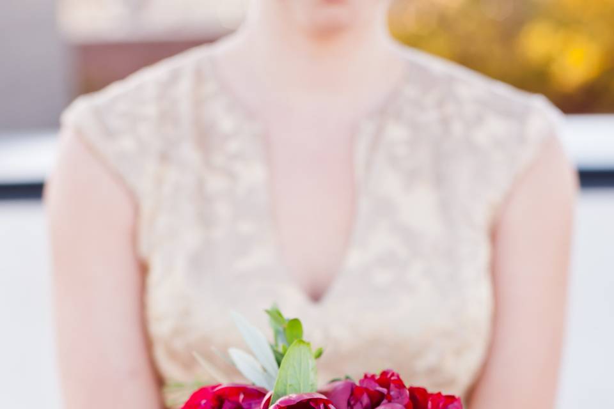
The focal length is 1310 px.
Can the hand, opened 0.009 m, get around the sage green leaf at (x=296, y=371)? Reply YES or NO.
NO
